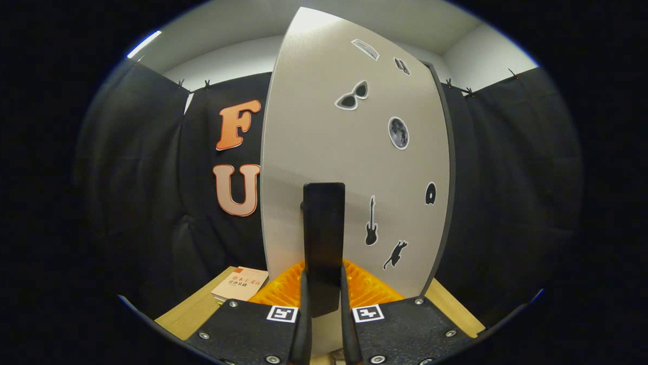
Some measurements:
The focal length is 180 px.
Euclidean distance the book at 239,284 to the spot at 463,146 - 53.2 inches.
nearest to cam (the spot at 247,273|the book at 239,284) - The book at 239,284.
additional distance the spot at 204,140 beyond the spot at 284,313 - 30.5 inches.
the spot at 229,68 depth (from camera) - 44.8 inches.
